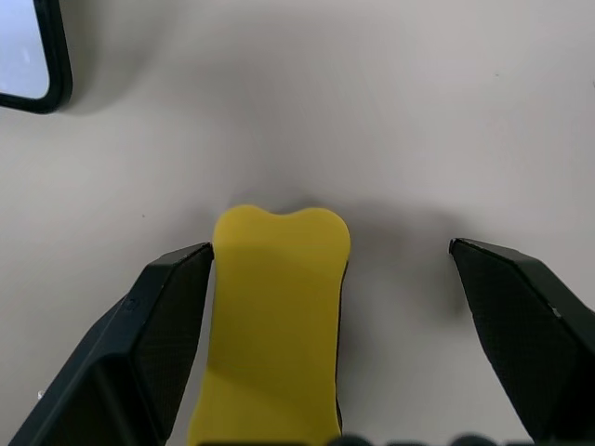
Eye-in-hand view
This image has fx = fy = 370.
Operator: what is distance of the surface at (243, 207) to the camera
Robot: 3.6 inches
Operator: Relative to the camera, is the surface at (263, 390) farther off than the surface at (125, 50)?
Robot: nope
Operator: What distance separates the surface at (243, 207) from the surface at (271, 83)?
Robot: 1.6 inches
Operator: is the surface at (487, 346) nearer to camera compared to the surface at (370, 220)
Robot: yep
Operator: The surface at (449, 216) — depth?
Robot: 4.2 inches
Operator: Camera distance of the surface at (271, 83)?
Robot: 4.2 inches
